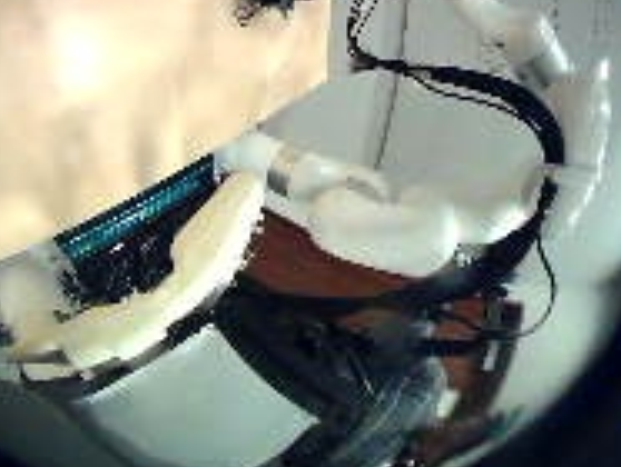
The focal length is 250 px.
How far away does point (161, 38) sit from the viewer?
20.7cm

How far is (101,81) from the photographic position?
18.5 cm

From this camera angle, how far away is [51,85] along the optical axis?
0.14 metres

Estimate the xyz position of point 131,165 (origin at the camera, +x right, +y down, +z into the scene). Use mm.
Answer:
(-237, -66, 295)

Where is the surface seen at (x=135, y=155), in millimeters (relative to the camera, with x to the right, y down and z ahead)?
(-232, -79, 290)

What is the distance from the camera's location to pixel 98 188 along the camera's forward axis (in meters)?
0.27

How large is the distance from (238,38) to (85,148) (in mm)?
297

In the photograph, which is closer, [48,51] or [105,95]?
[48,51]

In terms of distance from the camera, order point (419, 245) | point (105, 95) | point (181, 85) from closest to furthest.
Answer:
point (105, 95) < point (181, 85) < point (419, 245)

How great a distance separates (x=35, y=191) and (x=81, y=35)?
19.5 centimetres

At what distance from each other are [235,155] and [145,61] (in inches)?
12.10

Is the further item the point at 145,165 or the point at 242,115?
the point at 242,115

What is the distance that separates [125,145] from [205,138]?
14.8 cm

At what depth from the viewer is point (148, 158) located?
1.024 feet

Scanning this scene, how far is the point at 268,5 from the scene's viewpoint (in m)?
0.28

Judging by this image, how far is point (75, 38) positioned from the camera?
0.418ft

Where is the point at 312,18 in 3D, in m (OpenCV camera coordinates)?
(0.032, -0.507, 0.477)

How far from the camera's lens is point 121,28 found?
0.16 m

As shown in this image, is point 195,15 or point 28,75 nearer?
point 28,75

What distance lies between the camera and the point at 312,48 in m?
0.55

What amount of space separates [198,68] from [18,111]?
25.1 centimetres

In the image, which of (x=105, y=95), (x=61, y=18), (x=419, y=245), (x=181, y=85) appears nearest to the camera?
(x=61, y=18)

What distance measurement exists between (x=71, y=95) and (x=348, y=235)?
428 mm
